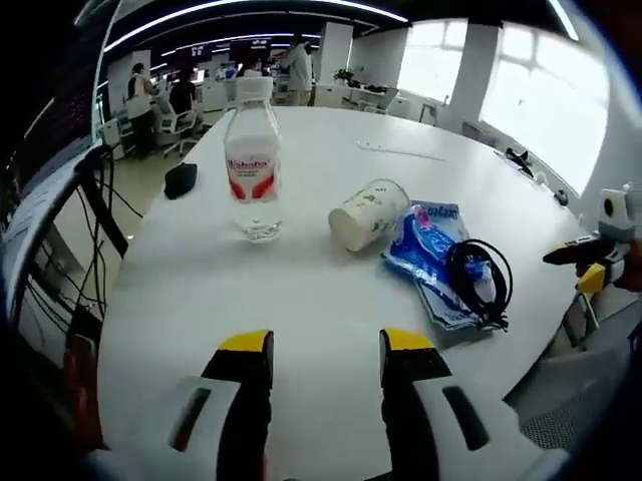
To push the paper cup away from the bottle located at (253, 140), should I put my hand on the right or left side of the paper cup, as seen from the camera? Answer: Left.
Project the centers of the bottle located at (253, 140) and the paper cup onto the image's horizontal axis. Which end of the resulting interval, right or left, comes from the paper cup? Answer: Right.
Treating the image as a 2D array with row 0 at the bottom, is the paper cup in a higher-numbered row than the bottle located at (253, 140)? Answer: No.
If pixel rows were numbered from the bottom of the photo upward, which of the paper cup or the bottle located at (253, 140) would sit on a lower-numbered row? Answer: The paper cup.
